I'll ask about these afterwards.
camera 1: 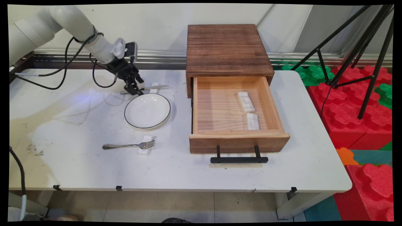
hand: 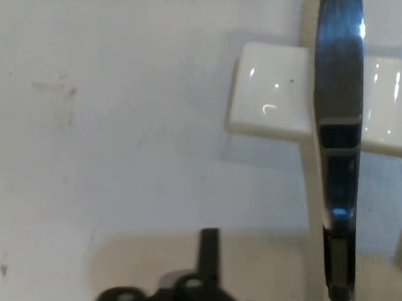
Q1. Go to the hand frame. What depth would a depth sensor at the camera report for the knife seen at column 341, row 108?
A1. 0.180 metres

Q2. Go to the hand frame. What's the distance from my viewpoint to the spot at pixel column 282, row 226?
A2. 0.210 metres

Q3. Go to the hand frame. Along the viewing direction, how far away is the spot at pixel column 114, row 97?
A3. 0.228 metres

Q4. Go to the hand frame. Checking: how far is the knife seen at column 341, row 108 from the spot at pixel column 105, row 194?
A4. 0.100 metres

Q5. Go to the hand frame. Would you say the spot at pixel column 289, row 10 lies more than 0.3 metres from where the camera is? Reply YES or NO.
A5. NO

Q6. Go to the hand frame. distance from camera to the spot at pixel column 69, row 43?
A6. 0.233 metres

